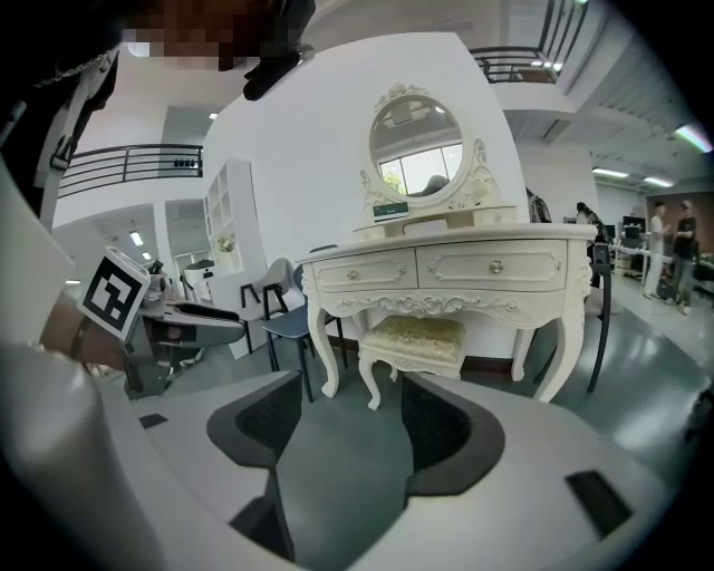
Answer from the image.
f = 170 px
Range to the spot at (x=243, y=223)? Use feet. 4.0 ft.
Is the spot at (x=277, y=277) less than 6 ft away from where the picture was taken? Yes.
Checking: how far is the spot at (x=257, y=226) from the spot at (x=243, y=223)? Use feet. 0.4 ft.
From the camera's point of view, is the spot at (x=321, y=389) more than 1.1 ft away? Yes.
How far into the scene is the spot at (x=257, y=226), counting from the camera? Use feet. 4.4 ft.
Would you say the spot at (x=220, y=244) lies more than 7 ft from where the camera is? No.
